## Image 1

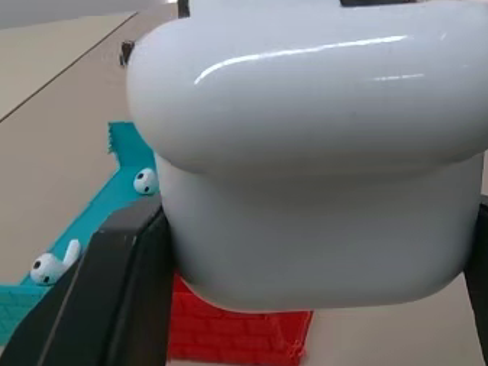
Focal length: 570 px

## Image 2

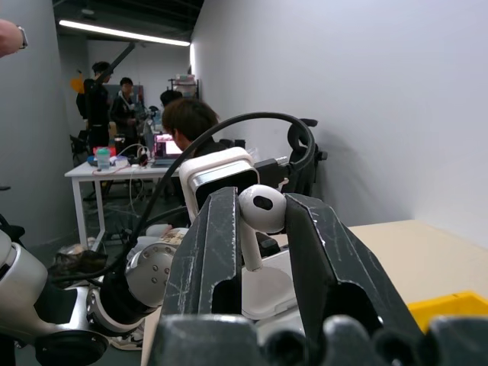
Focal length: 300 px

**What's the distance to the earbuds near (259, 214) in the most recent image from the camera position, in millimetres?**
97 mm

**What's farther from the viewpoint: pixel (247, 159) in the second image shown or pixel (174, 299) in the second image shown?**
pixel (247, 159) in the second image shown

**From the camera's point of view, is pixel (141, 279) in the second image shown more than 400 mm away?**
no

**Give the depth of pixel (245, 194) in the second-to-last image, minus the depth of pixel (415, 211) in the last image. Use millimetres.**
-794 mm

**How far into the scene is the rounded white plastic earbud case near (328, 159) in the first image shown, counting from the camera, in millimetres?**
72 mm

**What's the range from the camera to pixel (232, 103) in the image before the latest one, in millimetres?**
68 mm

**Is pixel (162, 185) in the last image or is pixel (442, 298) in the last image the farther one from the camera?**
pixel (442, 298) in the last image

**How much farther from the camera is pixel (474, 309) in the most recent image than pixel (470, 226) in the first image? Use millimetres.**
307 mm

